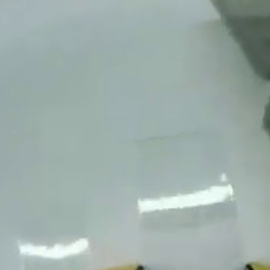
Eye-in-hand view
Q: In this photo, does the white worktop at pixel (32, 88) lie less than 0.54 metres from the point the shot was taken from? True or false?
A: True
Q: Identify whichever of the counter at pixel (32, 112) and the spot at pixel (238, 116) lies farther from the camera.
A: The counter at pixel (32, 112) sits farther back.
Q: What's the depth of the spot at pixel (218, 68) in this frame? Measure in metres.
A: About 0.193 metres.
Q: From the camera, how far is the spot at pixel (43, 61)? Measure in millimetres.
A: 243 millimetres.
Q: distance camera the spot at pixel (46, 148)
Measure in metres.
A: 0.185 metres.
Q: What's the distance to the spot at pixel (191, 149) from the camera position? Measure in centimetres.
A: The camera is 16.1 centimetres from the spot at pixel (191, 149).
